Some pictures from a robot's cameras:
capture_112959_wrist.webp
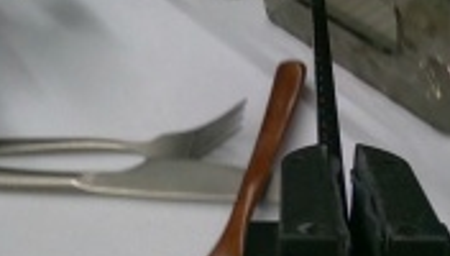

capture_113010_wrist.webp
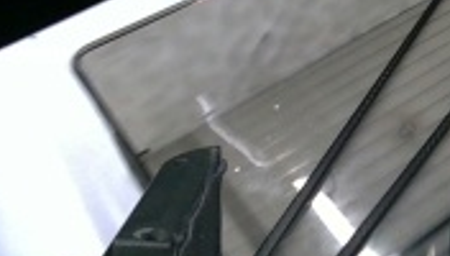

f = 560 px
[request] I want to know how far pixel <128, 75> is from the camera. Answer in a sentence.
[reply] The camera depth at pixel <128, 75> is 26.8 centimetres.
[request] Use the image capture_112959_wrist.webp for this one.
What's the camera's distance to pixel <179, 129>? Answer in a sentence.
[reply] Measured from the camera, pixel <179, 129> is 29.6 centimetres away.
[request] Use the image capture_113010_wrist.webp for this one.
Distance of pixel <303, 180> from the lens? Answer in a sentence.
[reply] From the lens, pixel <303, 180> is about 27.5 centimetres away.
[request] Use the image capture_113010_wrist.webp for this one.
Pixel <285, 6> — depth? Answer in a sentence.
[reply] The camera sees pixel <285, 6> at a depth of 29.3 centimetres.
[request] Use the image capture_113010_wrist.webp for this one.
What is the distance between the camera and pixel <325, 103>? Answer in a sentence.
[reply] The camera is separated from pixel <325, 103> by 30.3 centimetres.
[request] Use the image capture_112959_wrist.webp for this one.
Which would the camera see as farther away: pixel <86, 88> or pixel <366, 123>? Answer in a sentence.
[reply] When pixel <86, 88> and pixel <366, 123> are compared by camera distance, the farther is pixel <86, 88>.
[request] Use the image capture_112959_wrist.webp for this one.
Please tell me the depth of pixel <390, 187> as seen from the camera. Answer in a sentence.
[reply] The camera is separated from pixel <390, 187> by 8.4 centimetres.
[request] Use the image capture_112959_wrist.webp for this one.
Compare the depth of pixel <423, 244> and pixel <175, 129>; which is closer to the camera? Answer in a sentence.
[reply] Between pixel <423, 244> and pixel <175, 129>, the one closer to the camera is pixel <423, 244>.
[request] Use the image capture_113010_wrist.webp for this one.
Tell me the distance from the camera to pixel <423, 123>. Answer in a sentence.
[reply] Measured from the camera, pixel <423, 123> is 28.3 centimetres away.
